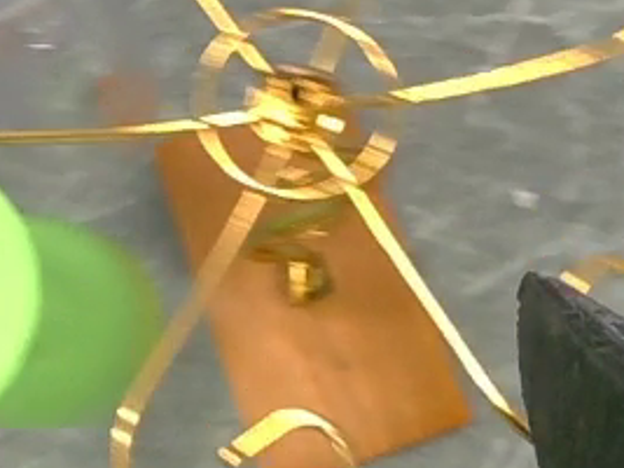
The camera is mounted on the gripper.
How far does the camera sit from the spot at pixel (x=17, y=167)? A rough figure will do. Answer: 613 mm
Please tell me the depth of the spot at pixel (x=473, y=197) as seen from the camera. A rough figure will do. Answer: 617 mm
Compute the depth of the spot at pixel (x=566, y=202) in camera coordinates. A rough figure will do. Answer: 617 mm
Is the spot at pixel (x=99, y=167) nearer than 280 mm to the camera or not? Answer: nope
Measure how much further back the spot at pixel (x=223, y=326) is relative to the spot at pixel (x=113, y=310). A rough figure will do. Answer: 217 mm
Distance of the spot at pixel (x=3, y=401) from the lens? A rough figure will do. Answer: 250 mm
